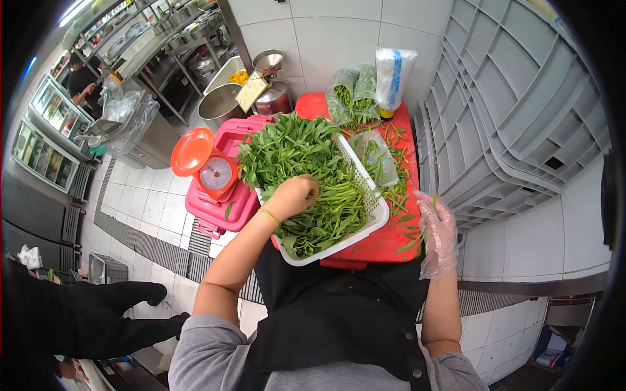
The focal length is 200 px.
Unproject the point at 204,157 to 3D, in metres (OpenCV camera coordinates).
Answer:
(-0.301, -0.119, 0.501)

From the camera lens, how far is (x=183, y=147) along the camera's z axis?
517 mm

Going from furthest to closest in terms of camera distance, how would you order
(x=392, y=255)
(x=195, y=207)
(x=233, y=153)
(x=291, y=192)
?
(x=233, y=153)
(x=195, y=207)
(x=392, y=255)
(x=291, y=192)

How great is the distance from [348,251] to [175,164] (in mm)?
596

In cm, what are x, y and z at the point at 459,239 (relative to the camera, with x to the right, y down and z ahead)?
(73.8, 19.6, 78.2)

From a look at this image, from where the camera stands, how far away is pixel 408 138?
682mm

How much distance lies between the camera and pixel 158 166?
1.475 meters

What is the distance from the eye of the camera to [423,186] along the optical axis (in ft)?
2.168

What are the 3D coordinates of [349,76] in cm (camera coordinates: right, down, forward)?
(13.8, -44.8, 62.1)

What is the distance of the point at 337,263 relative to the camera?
651 millimetres

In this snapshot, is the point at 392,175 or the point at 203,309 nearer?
the point at 203,309

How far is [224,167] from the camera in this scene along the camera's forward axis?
1.973 feet

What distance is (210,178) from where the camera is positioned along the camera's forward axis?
59.2cm

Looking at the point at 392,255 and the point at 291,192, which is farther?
the point at 392,255

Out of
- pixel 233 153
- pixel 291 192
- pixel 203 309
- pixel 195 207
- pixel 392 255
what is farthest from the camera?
pixel 233 153

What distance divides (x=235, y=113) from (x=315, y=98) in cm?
39.0

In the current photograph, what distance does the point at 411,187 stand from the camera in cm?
61.8

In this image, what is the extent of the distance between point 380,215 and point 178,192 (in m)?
1.513

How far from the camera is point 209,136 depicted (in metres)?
0.506

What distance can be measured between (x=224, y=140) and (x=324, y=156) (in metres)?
0.418

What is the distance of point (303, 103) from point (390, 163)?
1.464 feet

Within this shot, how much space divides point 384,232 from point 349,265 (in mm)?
164

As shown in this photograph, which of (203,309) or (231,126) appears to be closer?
(203,309)
